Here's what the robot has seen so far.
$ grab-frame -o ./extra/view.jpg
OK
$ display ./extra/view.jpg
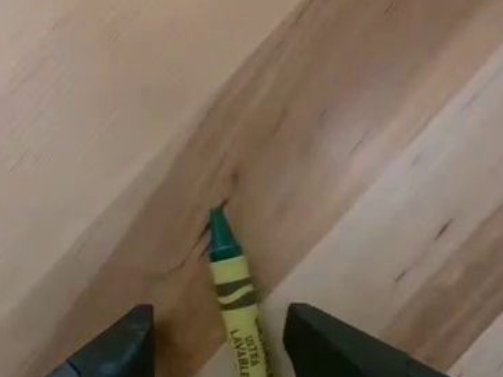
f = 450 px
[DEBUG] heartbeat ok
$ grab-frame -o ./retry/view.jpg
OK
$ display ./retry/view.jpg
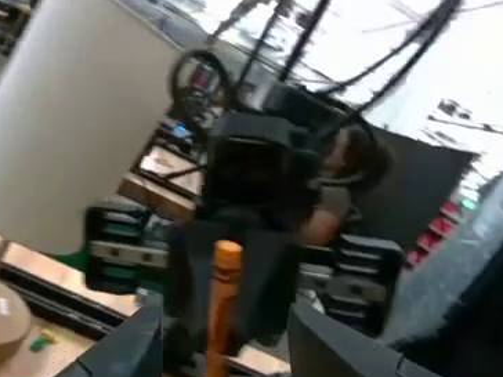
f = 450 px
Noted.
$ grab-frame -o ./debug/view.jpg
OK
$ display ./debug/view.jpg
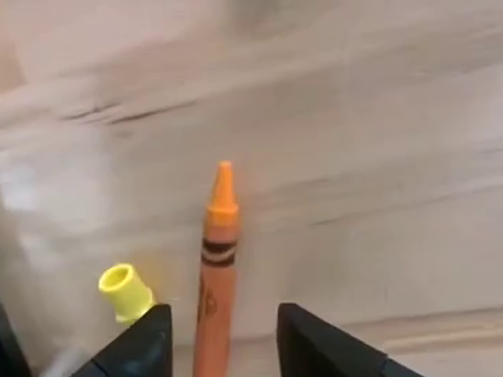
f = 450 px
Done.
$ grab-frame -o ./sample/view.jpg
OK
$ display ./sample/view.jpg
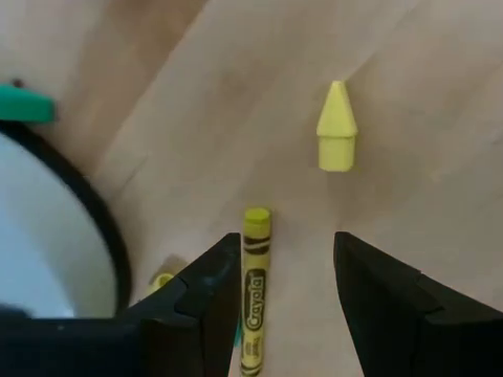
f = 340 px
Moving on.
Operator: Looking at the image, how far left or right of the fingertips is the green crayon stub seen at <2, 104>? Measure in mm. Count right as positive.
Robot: -82
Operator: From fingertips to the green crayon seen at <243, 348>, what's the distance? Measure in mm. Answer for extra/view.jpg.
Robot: 11
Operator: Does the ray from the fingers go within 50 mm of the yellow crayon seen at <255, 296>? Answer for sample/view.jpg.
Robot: Yep
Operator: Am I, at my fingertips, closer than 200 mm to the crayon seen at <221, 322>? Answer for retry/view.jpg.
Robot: Yep
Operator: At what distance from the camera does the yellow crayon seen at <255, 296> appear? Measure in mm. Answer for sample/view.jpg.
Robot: 119
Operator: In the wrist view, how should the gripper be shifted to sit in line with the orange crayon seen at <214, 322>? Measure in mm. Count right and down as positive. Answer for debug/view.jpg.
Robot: (-3, -1)
